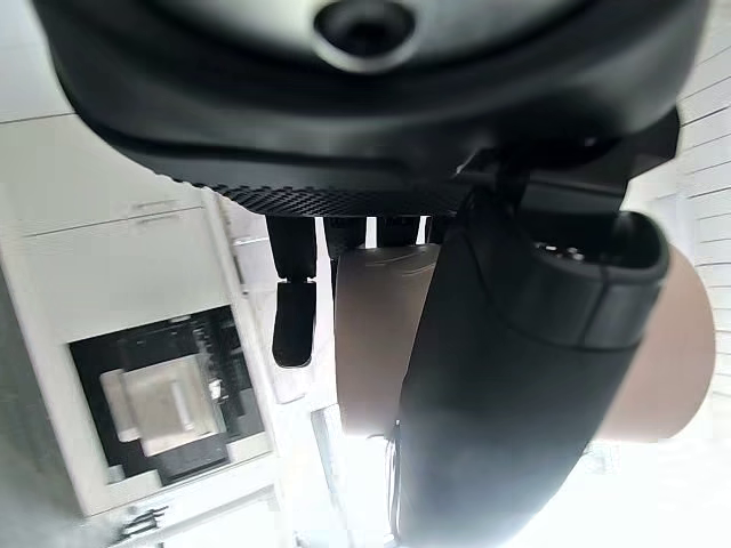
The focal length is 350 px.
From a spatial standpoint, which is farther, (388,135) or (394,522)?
(394,522)

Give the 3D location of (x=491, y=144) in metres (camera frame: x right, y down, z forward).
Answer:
(0.017, -0.023, 0.055)

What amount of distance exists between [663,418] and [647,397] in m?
0.01

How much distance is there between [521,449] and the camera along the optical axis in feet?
0.23

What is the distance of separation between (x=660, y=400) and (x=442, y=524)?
7.4 centimetres

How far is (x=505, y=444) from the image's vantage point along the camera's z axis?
0.234 feet

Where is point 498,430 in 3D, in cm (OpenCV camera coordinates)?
(2.4, 2.9, 7.1)

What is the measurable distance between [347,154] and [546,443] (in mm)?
66

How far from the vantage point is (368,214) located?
9.7 cm

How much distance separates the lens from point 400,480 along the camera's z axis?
8.8cm

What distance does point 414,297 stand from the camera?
0.358 ft

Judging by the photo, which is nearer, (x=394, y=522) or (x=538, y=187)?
(x=538, y=187)

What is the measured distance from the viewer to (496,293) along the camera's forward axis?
0.06 metres

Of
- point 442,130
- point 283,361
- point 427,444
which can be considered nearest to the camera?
point 442,130

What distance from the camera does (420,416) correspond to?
81mm

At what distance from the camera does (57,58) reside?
4.9 centimetres

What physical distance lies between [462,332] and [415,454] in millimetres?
35
